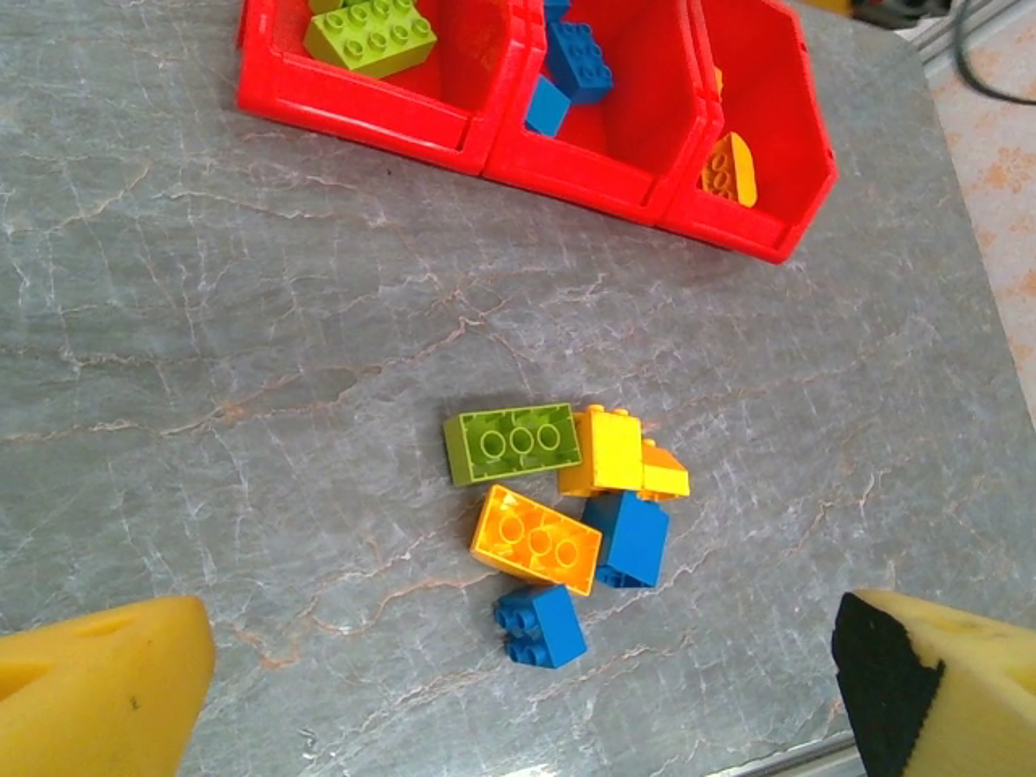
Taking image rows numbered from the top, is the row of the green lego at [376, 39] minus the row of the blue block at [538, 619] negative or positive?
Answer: Negative
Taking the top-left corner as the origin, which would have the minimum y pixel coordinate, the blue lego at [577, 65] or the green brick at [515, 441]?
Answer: The blue lego
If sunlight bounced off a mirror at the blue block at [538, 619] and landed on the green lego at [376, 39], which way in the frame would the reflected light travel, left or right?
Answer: Left
